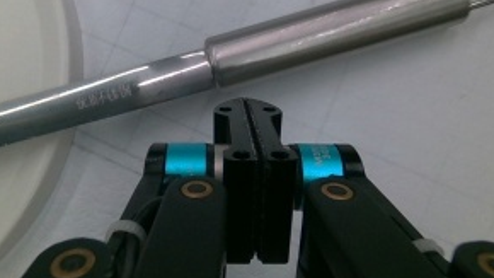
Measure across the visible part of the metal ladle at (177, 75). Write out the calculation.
Real size ≈ 1.6 cm
Edges: (172, 56), (183, 96)
Size in pixels = √((183 - 172)² + (96 - 56)²) = 41 px
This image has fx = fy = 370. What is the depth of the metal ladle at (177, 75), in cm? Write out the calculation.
Depth = focal length · real size / size in pixels = 370 · 1.6 / 41 = 14.4 cm
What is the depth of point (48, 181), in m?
0.154
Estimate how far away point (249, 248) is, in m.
0.079
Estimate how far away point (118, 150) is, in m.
0.158
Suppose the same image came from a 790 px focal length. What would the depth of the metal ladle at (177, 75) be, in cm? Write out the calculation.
Depth = focal length · real size / size in pixels = 790 · 1.6 / 41 = 30.8 cm
